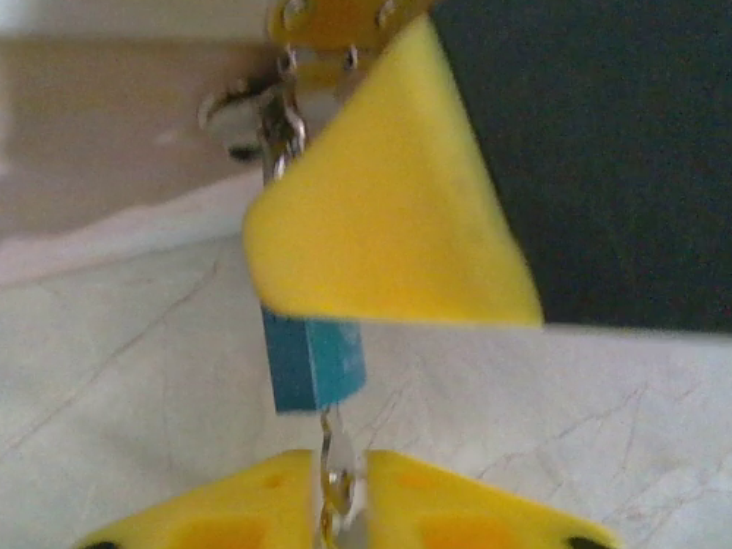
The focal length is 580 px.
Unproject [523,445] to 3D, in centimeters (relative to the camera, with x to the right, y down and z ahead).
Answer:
(4.4, 4.7, 16.2)

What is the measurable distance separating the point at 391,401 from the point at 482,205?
9.7 cm

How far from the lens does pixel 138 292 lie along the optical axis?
0.121 meters

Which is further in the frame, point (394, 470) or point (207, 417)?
point (207, 417)

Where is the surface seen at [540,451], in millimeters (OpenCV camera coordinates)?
(49, 50, 165)

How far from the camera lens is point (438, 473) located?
82 mm

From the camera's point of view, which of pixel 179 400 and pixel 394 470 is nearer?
pixel 394 470

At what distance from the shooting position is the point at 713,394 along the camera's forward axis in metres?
0.228

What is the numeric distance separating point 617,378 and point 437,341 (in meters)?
0.077

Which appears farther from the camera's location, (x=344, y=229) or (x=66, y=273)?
(x=66, y=273)

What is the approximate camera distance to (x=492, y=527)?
72 mm

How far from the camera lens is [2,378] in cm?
10.0

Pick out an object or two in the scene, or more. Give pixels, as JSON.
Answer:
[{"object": "key", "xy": [328, 447]}]

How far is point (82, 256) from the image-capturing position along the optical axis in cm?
11.2

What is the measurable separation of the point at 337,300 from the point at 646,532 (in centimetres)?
15.5

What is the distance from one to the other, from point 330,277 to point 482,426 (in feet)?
0.343

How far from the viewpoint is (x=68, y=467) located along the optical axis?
0.100m

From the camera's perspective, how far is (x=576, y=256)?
0.054 meters
